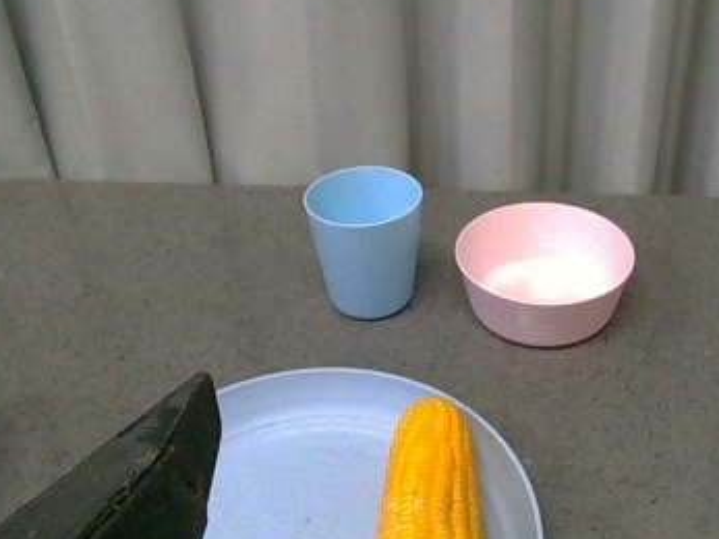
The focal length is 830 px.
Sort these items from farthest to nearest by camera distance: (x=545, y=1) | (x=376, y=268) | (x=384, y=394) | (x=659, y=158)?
1. (x=659, y=158)
2. (x=545, y=1)
3. (x=376, y=268)
4. (x=384, y=394)

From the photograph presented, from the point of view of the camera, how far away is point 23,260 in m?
0.660

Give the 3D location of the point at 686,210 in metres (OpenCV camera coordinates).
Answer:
(0.268, -0.048, 0.647)

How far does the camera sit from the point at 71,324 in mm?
589

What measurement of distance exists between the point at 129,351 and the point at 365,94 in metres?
0.267

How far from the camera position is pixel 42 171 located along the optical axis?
76.8 cm

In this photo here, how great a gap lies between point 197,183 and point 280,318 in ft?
0.703

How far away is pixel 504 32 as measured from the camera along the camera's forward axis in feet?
2.036

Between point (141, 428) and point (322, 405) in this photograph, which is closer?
point (141, 428)

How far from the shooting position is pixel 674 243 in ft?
1.996

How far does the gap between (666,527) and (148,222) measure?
0.461 meters

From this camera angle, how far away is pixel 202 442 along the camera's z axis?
98mm

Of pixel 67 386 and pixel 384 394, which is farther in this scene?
pixel 67 386

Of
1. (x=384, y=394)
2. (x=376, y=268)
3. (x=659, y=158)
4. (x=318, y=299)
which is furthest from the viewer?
(x=659, y=158)

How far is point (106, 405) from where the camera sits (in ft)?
1.706

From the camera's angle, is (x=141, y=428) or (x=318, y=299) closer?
(x=141, y=428)

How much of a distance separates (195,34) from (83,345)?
26.6cm

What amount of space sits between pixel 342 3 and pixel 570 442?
0.363 meters

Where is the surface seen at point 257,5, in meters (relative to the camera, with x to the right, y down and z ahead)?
(-0.077, -0.204, 0.637)

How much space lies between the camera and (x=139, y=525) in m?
0.085

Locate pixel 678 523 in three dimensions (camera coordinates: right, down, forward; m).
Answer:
(0.159, 0.127, 0.402)

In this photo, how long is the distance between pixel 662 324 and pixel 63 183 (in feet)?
1.707

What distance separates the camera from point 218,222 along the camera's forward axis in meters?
0.681
